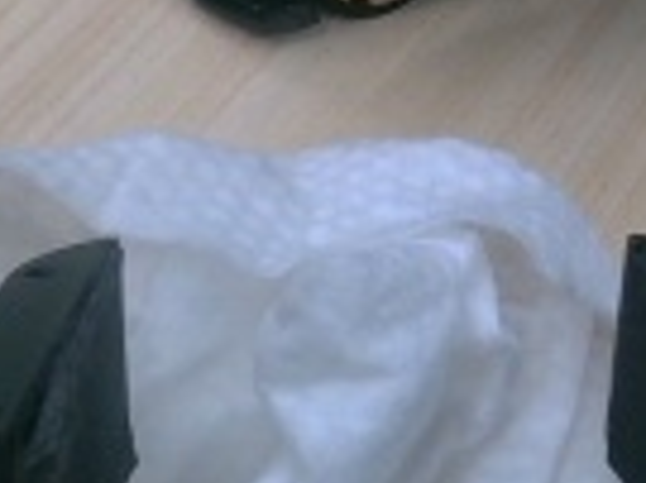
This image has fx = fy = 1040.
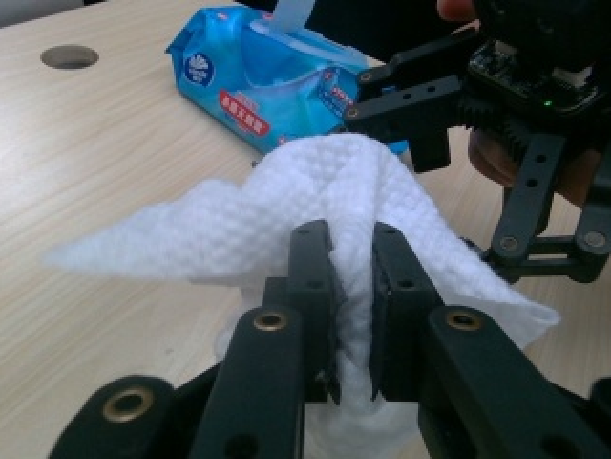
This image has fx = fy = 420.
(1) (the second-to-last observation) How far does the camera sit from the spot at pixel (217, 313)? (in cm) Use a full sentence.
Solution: The z-distance from the camera to the spot at pixel (217, 313) is 9.7 centimetres.
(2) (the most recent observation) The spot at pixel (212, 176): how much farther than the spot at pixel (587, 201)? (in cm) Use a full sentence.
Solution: From the viewpoint, the spot at pixel (212, 176) is farther than the spot at pixel (587, 201) by approximately 18.8 centimetres.
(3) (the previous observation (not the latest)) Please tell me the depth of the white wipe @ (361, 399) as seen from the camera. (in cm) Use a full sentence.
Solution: The distance from the camera to the white wipe @ (361, 399) is 8.1 centimetres.
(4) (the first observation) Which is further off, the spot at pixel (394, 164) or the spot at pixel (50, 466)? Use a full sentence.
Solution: Measured from the camera, the farther of the spot at pixel (394, 164) and the spot at pixel (50, 466) is the spot at pixel (394, 164).
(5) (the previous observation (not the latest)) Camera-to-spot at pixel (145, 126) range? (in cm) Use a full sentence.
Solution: Measured from the camera, the spot at pixel (145, 126) is 15.5 centimetres away.
